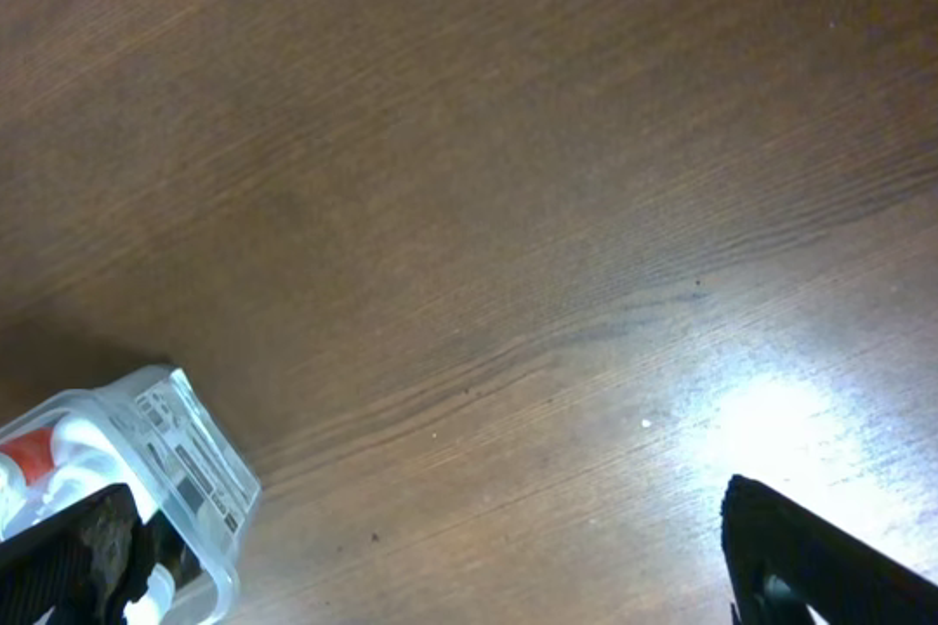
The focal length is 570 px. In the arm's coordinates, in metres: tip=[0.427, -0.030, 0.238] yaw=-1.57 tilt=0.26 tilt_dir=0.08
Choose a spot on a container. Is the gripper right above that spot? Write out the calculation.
Container: pixel (146, 414)
Spot straight below the gripper: (420, 298)
Error right in the picture: about -0.138 m
Error up in the picture: about -0.051 m
Picture right, in the arm's axes = (cos(yaw), sin(yaw)) = (cos(-1.57), sin(-1.57)) = (0.001, -1.000)
Picture up, in the arm's axes = (-sin(yaw), cos(yaw)) = (1.000, 0.001)
Move = error right * picture right + error up * picture up = -0.138 * (0.001, -1.000) + (-0.051) * (1.000, 0.001) = (-0.051, 0.138) m
New position = tip + move = (0.427, -0.030) + (-0.051, 0.138) = (0.376, 0.108) m
Length of the move = sqrt((-0.051)^2 + 0.138^2) = 0.147 m
Lined up (within 0.02 m)? 0.147 >= 0.02, so no
